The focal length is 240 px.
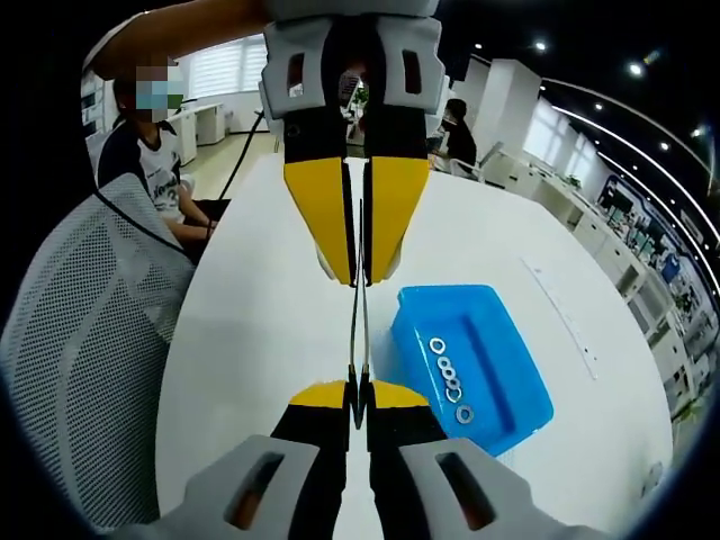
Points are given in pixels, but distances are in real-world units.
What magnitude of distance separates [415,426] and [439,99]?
0.12 meters

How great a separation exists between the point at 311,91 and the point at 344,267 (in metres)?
0.07

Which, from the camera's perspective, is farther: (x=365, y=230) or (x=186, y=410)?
(x=186, y=410)

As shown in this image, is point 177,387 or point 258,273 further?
point 258,273

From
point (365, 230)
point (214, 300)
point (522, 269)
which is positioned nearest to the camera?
point (365, 230)

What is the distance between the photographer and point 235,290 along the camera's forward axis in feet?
0.79

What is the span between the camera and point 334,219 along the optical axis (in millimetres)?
77

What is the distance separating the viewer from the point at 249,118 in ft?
10.46

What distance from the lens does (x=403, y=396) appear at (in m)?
0.09

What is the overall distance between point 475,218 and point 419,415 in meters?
0.53

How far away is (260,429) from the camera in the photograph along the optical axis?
0.482 ft

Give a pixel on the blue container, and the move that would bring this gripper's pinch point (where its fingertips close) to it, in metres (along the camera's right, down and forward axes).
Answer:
(495, 339), offset (0.141, 0.008, 0.099)

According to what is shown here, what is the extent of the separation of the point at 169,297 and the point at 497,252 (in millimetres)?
535

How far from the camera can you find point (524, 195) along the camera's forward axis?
239.0 cm

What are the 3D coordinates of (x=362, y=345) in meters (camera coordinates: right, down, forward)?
(0.000, 0.069, 0.224)

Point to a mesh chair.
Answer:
(91, 339)

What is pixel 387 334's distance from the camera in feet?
0.79

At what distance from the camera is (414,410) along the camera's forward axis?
0.08 meters

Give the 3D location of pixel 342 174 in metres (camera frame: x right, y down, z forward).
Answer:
(-0.007, -0.033, 0.074)
